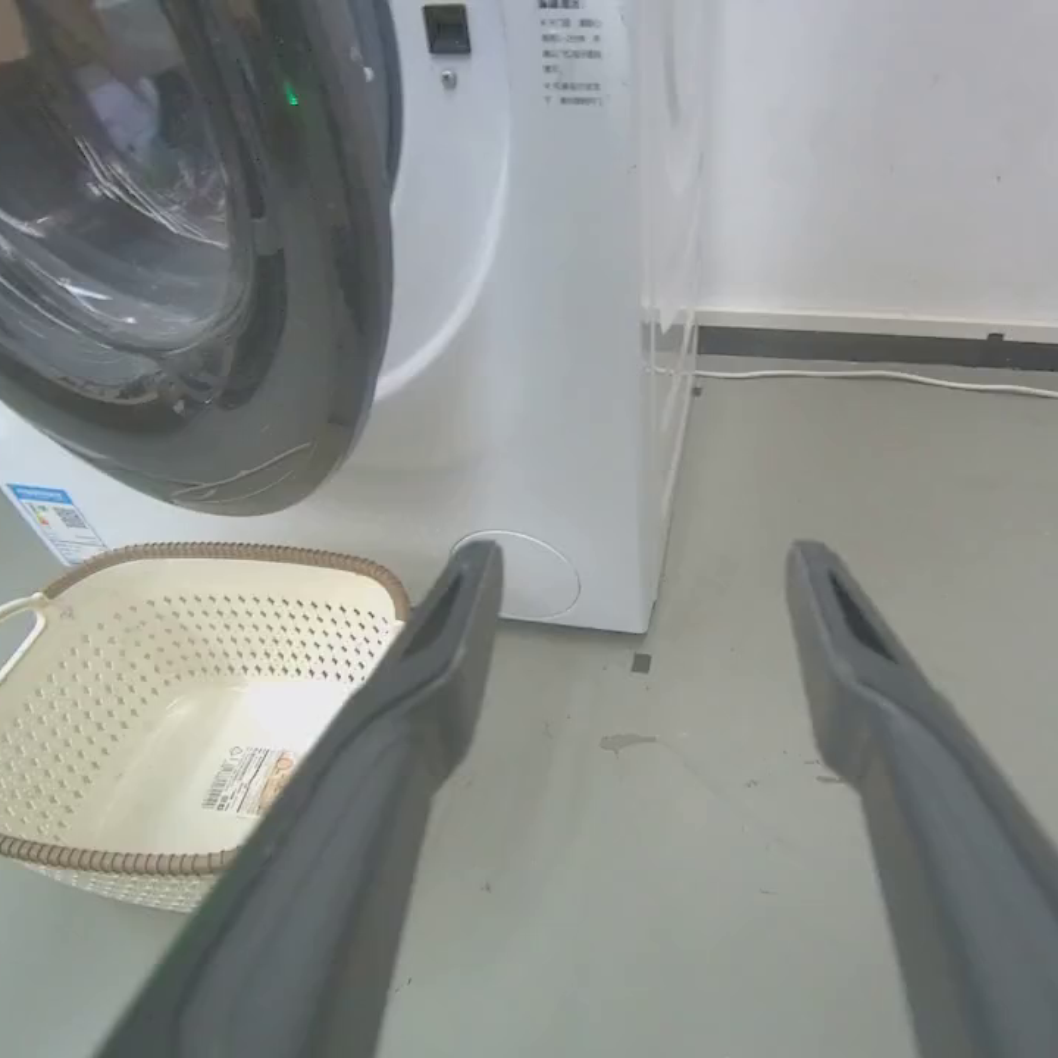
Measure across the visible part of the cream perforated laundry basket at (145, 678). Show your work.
True span ≈ 24.7 cm
Edges: (12, 859), (244, 546)
Span in pixels = √((244 − 12)² + (859 − 546)²) = 390 px
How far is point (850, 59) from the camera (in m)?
0.761
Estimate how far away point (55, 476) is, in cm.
62.5
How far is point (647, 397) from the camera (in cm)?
49.3
